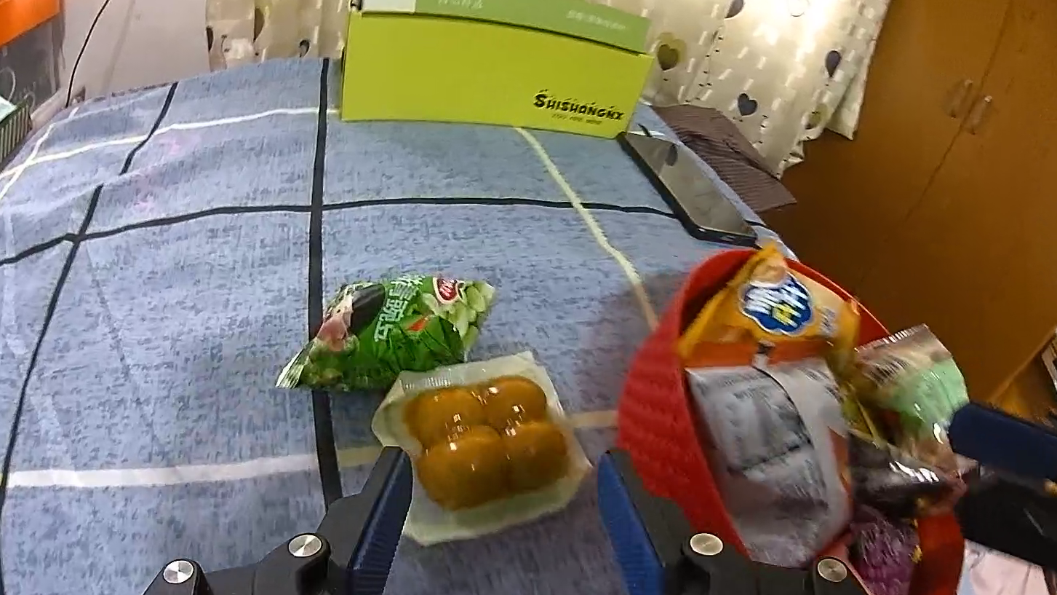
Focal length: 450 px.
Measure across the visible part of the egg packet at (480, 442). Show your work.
True size ≈ 6.3 cm
Edge pixels: (457, 364), (505, 527)
Size in pixels = √((505 - 457)² + (527 - 364)²) = 170 px
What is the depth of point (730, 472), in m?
0.13
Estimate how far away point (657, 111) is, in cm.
61.3
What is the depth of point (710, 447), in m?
0.13
